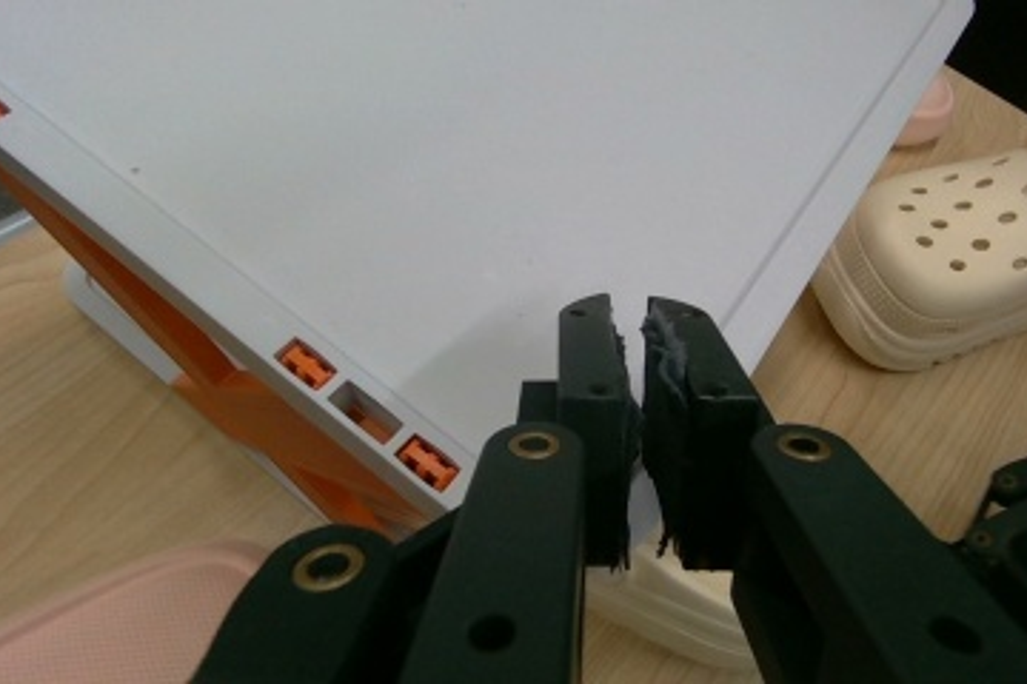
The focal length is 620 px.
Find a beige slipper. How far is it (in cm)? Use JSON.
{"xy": [994, 246], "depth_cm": 30.3}
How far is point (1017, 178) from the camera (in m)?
0.319
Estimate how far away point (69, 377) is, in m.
0.262
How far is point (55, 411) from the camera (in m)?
0.254
